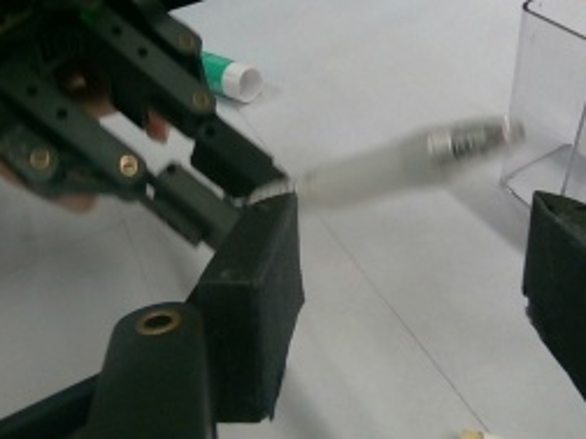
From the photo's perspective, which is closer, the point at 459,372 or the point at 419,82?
the point at 459,372

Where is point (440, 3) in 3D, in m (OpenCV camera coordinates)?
(0.127, -0.186, 0.415)

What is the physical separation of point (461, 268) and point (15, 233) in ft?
0.800

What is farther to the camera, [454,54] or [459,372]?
[454,54]

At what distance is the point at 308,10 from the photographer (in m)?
0.441

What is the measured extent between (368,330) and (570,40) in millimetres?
143

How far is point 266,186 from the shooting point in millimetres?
163

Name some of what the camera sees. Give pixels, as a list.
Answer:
- pen (401, 168)

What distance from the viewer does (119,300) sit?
0.260 meters

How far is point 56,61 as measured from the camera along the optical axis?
172mm

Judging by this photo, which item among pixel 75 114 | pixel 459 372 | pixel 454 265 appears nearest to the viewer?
pixel 75 114

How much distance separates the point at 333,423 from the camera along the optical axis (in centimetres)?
19.7

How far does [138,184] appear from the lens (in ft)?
0.511

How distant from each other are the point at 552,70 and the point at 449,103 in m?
0.130

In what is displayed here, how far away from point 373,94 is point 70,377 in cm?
23.9

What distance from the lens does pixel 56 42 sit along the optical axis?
16.8 cm

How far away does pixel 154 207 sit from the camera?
16.1 cm

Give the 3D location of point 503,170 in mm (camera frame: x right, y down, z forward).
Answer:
(113, -26, 258)
